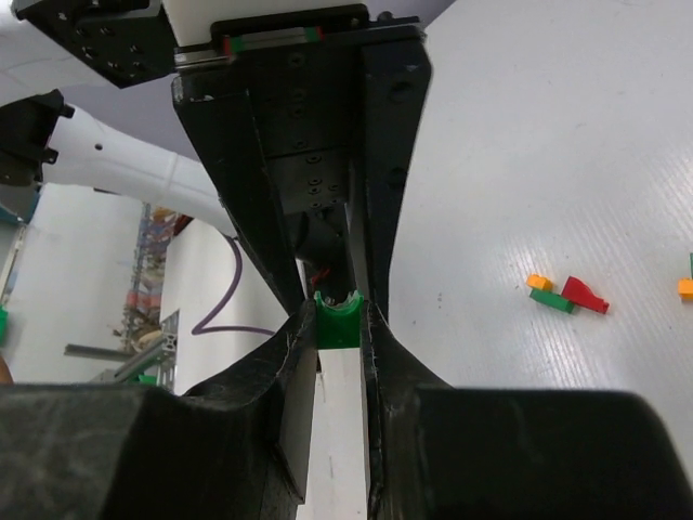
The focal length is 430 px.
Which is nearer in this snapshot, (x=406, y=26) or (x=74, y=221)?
(x=406, y=26)

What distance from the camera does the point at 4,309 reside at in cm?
187.4

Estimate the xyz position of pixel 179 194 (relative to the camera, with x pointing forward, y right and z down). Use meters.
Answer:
(0.436, -0.181, -0.065)

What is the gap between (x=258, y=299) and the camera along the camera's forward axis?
2.305 ft

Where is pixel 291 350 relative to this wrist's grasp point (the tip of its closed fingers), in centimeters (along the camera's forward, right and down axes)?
(-5.0, -0.9, 0.3)

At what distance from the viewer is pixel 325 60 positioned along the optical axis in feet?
0.422

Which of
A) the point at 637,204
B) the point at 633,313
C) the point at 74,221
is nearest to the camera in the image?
the point at 633,313

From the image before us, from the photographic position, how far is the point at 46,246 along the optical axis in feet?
6.964

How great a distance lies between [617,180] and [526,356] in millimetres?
169

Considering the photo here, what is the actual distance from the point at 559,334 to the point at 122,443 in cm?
37.7

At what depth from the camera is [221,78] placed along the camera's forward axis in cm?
12.1

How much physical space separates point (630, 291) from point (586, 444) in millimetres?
355

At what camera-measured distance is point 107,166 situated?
0.400 metres

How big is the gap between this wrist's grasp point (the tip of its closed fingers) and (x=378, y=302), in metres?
0.034

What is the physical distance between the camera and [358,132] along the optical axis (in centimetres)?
15.3

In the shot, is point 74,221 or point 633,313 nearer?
point 633,313

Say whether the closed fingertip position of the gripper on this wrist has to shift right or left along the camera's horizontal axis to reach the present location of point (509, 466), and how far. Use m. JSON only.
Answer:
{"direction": "right", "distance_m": 0.016}

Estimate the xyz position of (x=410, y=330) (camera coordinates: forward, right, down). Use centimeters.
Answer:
(46.3, 6.1, 8.0)

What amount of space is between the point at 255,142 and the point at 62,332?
2.248 m

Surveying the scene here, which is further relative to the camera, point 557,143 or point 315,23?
point 557,143

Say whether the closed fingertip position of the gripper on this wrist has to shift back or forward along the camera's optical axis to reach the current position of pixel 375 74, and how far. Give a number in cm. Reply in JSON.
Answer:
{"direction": "back", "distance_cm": 2.3}

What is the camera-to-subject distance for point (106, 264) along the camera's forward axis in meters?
2.221

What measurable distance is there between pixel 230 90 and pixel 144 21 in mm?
109

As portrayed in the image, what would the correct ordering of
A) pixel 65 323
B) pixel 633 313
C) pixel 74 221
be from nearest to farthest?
1. pixel 633 313
2. pixel 65 323
3. pixel 74 221

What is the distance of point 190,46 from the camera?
127 millimetres

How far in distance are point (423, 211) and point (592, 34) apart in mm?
243

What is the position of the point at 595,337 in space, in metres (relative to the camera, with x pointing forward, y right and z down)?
(0.335, 0.191, 0.063)
